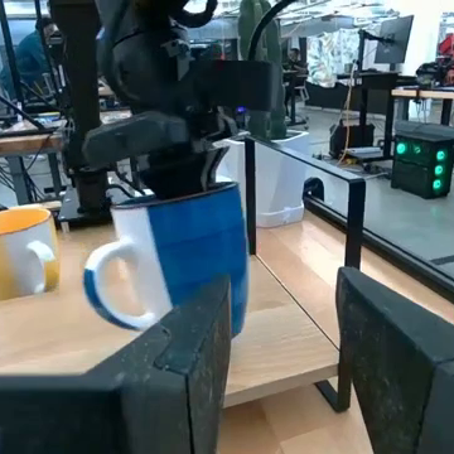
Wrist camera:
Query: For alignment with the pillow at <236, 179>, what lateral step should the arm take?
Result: There isn't a pillow in this view.
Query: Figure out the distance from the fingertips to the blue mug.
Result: 5.8 in, roughly.
